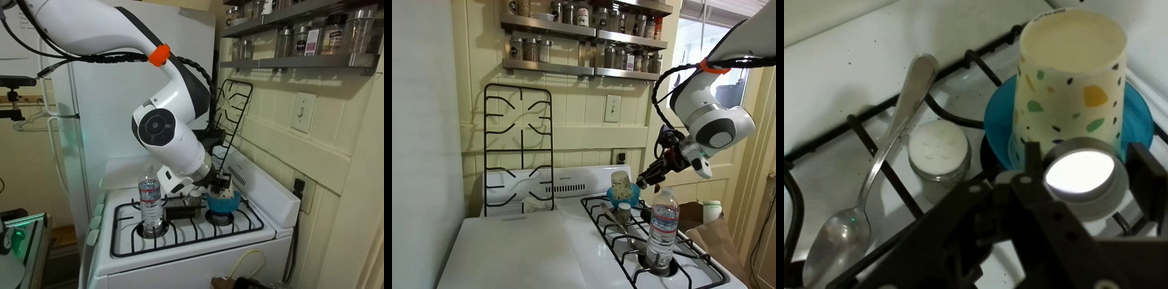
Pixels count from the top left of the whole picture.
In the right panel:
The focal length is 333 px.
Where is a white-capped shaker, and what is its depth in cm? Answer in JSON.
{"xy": [940, 147], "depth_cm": 21.8}
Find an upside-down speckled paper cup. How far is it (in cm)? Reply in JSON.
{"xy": [1069, 95], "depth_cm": 17.8}
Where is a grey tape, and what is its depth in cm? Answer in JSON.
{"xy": [1099, 209], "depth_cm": 16.1}
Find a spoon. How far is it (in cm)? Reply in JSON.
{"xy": [899, 122], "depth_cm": 25.1}
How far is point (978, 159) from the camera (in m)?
0.291
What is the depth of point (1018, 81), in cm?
20.0
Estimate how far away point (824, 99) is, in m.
0.291
